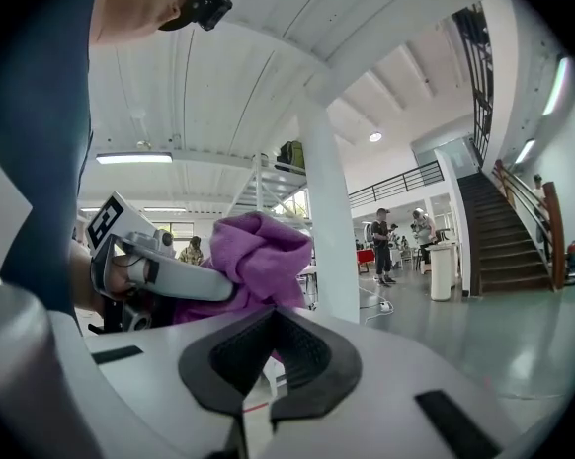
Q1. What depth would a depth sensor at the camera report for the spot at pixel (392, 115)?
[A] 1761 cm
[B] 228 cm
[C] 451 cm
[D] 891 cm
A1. C

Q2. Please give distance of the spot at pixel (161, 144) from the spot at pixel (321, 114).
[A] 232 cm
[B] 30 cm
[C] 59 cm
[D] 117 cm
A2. A

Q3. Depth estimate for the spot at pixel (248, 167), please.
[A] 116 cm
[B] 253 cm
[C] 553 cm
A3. B

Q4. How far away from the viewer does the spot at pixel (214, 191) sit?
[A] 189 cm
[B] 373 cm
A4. B

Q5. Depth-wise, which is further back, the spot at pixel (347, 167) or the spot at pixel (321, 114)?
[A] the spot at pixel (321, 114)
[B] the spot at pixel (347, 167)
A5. B

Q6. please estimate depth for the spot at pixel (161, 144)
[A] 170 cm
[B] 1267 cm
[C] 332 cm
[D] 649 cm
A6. A

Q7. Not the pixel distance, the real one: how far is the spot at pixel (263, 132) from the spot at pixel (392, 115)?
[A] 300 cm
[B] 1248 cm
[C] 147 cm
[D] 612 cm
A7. D

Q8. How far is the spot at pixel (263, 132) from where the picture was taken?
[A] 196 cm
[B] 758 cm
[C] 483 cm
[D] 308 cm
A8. A

